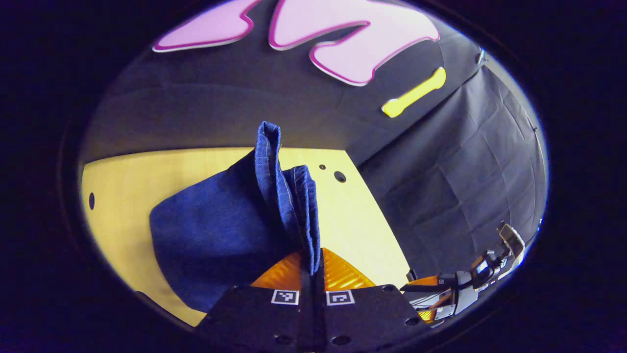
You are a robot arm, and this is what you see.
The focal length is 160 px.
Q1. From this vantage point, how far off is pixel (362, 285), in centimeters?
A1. I'd say 7.0cm.

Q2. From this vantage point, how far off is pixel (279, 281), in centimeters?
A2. I'd say 7.7cm.

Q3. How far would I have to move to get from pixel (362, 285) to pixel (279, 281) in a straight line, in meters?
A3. About 0.050m, straight-line.

